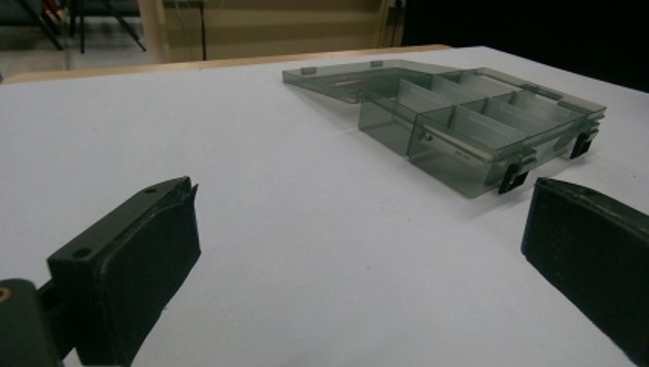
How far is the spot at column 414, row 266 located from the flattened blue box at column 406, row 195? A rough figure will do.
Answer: Not in view.
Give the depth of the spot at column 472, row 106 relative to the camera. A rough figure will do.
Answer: 29 cm.
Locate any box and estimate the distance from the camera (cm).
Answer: column 473, row 127, 27 cm
